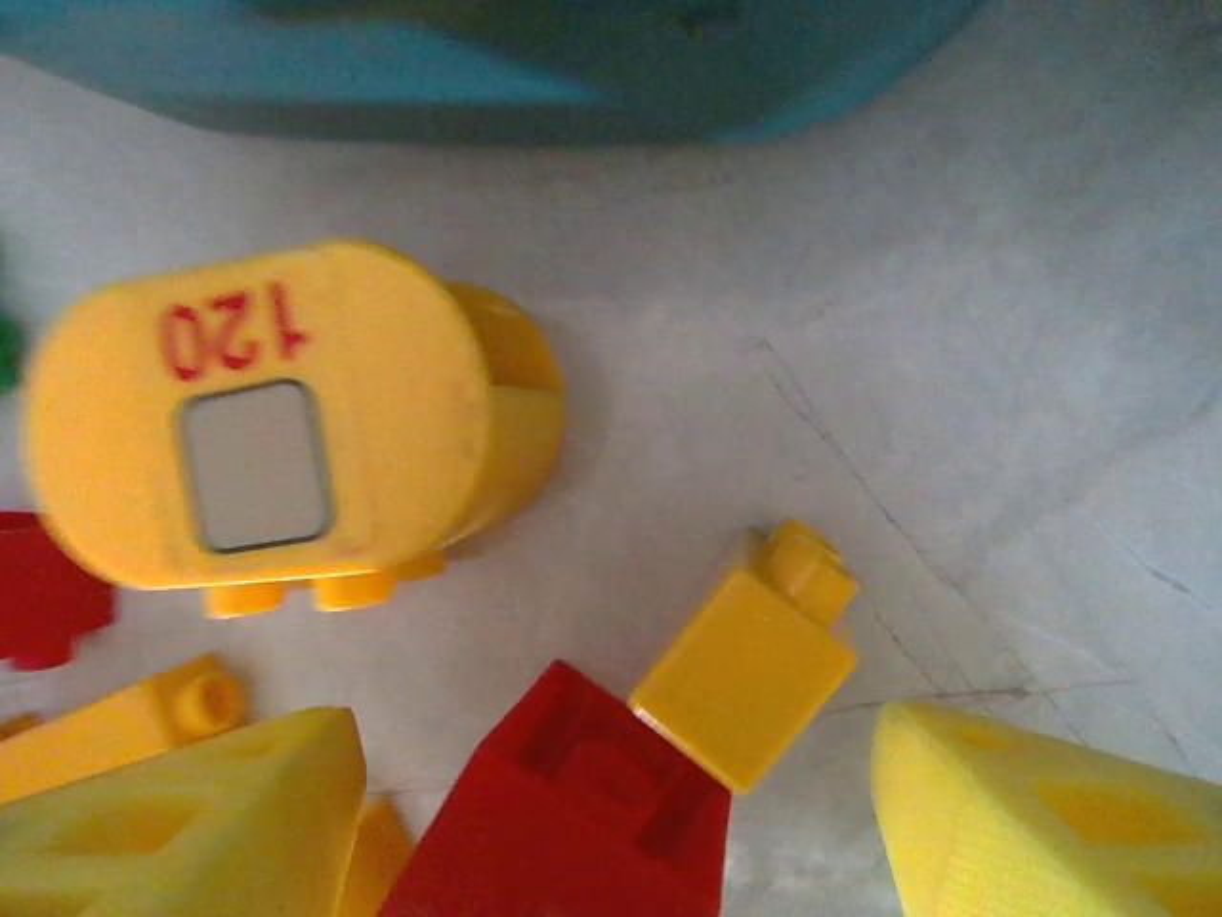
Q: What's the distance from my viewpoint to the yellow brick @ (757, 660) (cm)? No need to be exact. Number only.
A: 8
